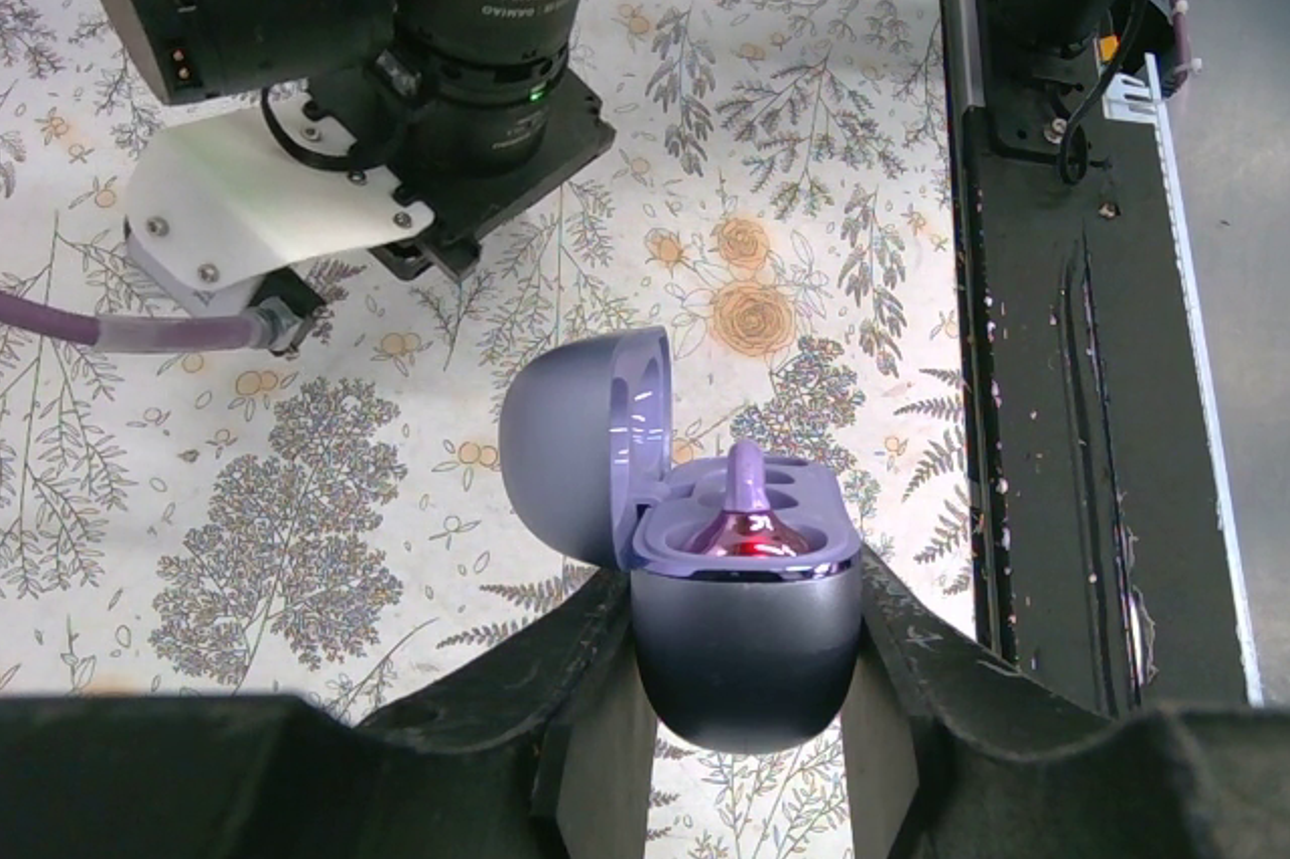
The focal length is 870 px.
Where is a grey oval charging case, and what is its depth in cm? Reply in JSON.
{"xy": [742, 620], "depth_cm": 9.3}
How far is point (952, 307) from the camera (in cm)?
44.8
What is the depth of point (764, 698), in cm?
9.7
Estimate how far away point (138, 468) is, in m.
0.345
